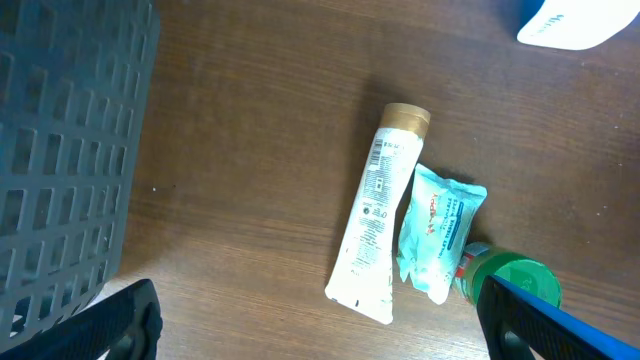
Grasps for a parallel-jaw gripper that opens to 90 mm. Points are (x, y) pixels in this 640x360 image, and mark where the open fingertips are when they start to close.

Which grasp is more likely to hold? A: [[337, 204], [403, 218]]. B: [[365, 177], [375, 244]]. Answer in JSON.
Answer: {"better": "A", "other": "too_narrow"}

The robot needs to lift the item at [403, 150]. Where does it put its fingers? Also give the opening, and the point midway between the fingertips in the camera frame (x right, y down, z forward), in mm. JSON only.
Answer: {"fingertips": [[343, 200], [399, 215]], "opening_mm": 61, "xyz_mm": [53, 28, 340]}

